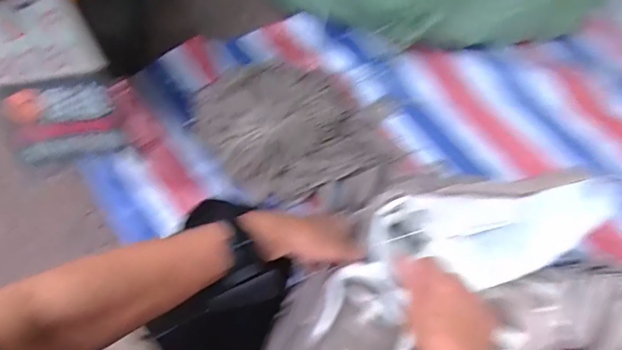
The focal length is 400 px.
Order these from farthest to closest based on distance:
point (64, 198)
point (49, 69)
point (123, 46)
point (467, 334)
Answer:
point (123, 46) → point (64, 198) → point (49, 69) → point (467, 334)

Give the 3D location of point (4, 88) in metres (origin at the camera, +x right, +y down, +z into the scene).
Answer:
(-0.548, -0.155, 0.718)

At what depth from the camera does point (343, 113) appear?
0.849 metres

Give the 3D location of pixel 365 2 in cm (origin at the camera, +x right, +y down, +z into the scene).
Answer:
(11.5, -36.1, 84.4)

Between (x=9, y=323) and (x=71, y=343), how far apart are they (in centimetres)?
4.5

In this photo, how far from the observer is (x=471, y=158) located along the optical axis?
0.902 metres

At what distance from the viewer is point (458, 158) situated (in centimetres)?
91.6

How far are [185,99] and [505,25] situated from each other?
2.488 ft

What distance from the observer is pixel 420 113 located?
0.937 metres

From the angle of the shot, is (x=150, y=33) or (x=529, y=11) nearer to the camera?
(x=529, y=11)

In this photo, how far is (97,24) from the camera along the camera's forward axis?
0.824m

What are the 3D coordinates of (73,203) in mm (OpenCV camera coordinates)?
(-497, 59, 842)

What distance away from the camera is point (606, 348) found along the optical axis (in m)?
0.653

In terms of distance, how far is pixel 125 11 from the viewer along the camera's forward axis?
0.882 metres

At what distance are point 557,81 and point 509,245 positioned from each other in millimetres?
700

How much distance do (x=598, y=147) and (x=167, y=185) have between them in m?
0.991

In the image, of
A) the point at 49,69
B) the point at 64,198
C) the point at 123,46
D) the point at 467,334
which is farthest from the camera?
the point at 123,46

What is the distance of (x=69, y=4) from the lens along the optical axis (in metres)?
0.630

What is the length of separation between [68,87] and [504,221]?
72.0cm

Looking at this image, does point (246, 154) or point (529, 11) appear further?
point (529, 11)

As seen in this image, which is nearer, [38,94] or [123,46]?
[38,94]

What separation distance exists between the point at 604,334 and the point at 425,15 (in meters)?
0.655

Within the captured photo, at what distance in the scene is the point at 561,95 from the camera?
947mm
